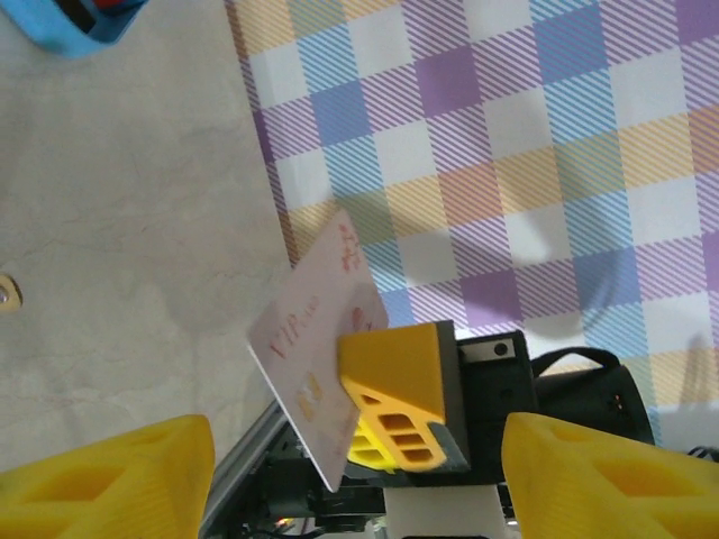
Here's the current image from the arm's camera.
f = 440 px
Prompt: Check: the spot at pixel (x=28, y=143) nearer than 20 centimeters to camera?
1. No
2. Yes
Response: 1

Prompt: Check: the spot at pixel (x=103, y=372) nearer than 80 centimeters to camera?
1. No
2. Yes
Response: 2

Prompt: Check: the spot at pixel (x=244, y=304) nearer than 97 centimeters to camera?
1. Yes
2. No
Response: 1

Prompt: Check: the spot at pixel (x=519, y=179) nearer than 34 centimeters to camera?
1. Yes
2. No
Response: 2

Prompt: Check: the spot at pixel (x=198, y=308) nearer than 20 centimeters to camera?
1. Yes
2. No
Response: 2

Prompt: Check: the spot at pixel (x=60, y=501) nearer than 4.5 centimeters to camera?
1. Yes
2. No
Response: 2

